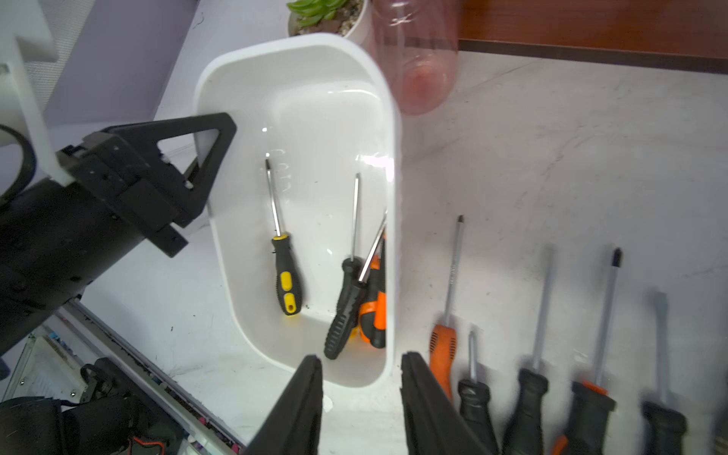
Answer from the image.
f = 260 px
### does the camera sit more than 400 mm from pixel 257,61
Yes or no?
no

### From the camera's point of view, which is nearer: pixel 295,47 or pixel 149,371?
pixel 295,47

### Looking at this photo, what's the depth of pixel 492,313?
231 mm

